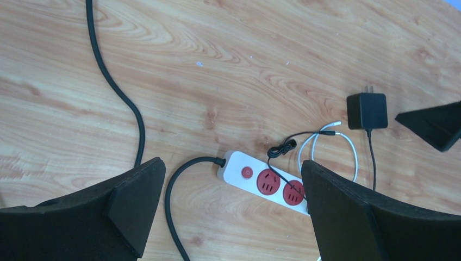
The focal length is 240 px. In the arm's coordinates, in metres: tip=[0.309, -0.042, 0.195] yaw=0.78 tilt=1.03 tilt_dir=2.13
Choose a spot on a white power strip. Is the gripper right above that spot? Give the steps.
White power strip: pixel (245, 172)
Spot straight below the gripper: (190, 160)
Offset right in the picture ≈ 0.071 m
Offset up in the picture ≈ -0.015 m
Picture right, in the arm's axes = (cos(yaw), sin(yaw)) = (cos(0.78), sin(0.78)) = (0.711, 0.703)
Picture up, in the arm's axes = (-sin(yaw), cos(yaw)) = (-0.703, 0.711)
Move = offset right * picture right + offset up * picture up = 0.071 * (0.711, 0.703) + (-0.015) * (-0.703, 0.711) = (0.061, 0.039) m
New position = tip + move = (0.309, -0.042) + (0.061, 0.039) = (0.370, -0.003) m
Length of the move = sqrt(0.061^2 + 0.039^2) = 0.072 m
Lined up (within 0.02 m)? 0.072 >= 0.02, so no
